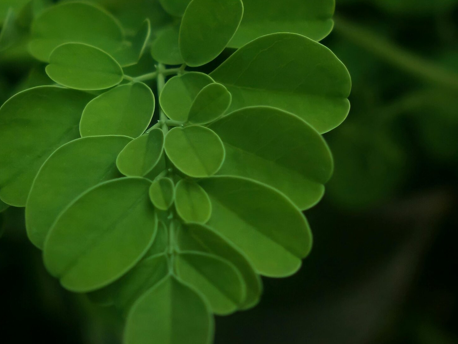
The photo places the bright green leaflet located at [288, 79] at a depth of 118 mm.
